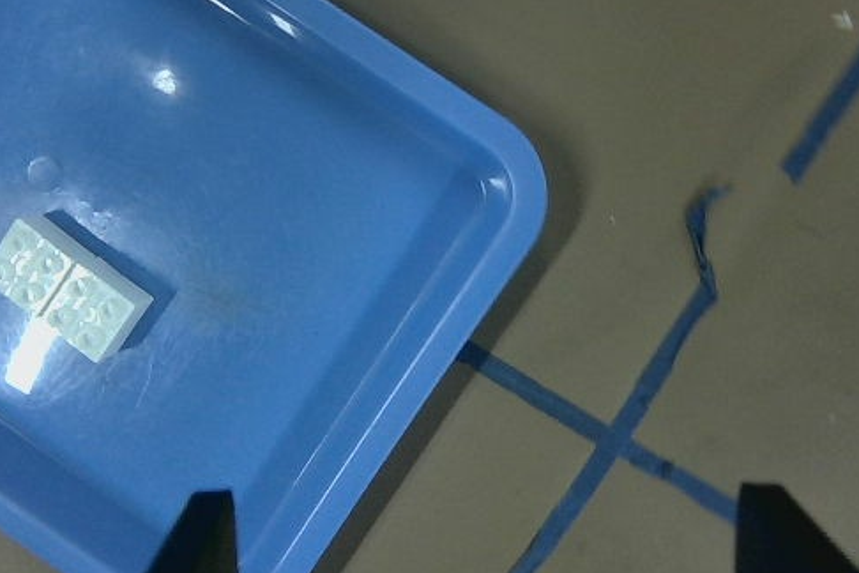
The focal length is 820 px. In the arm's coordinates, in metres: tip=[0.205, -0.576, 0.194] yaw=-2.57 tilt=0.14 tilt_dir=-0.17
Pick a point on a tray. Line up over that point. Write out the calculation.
Tray: pixel (296, 138)
Going straight down, the gripper lands at: (498, 343)
Gap right in the image ~ -0.087 m
Gap up in the image ~ 0.090 m
Image right, in the arm's axes = (cos(yaw), sin(yaw)) = (cos(-2.57), sin(-2.57)) = (-0.841, -0.541)
Image up, in the arm's axes = (-sin(yaw), cos(yaw)) = (0.541, -0.841)
Move = gap right * image right + gap up * image up = -0.087 * (-0.841, -0.541) + 0.090 * (0.541, -0.841) = (0.122, -0.029) m
Target = tip + move = (0.205, -0.576) + (0.122, -0.029) = (0.327, -0.605) m
Length of the move = sqrt(0.122**2 + (-0.029)**2) = 0.125 m
Lined up already (within 0.02 m)? 0.125 >= 0.02, so no
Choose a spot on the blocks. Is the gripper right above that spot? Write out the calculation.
Blocks: pixel (69, 290)
Going straight down, the gripper lands at: (498, 343)
Gap right in the image ~ -0.184 m
Gap up in the image ~ 0.027 m
Image right, in the arm's axes = (cos(yaw), sin(yaw)) = (cos(-2.57), sin(-2.57)) = (-0.841, -0.541)
Image up, in the arm's axes = (-sin(yaw), cos(yaw)) = (0.541, -0.841)
Move = gap right * image right + gap up * image up = -0.184 * (-0.841, -0.541) + 0.027 * (0.541, -0.841) = (0.169, 0.077) m
Target = tip + move = (0.205, -0.576) + (0.169, 0.077) = (0.374, -0.499) m
Length of the move = sqrt(0.169**2 + 0.077**2) = 0.186 m
Lined up (within 0.02 m)? 0.186 >= 0.02, so no
